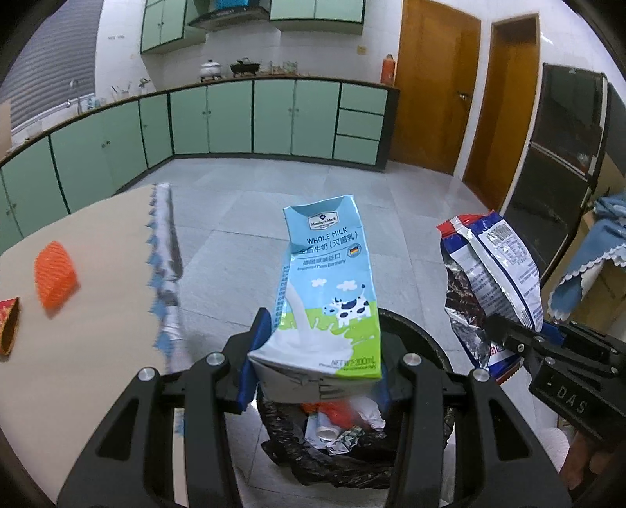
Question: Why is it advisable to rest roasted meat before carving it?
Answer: Resting helps the meat retain more of its juices when it is carved.

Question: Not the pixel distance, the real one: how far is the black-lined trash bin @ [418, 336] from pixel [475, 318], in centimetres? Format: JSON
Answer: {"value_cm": 32.7}

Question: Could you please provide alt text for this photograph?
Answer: Black grippers hold a carton and a crumpled packet above a lined bin in a kitchen with green cabinets.

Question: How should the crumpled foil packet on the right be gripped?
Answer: It should be pinched gently but securely, with its open end kept upright in case any contents remain.

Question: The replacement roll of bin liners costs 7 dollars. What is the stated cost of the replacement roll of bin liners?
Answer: The replacement roll of bin liners costs 7 dollars.

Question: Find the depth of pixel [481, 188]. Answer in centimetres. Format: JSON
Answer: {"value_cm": 208.0}

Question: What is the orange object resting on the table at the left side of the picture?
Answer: A textured orange sponge or scrubber

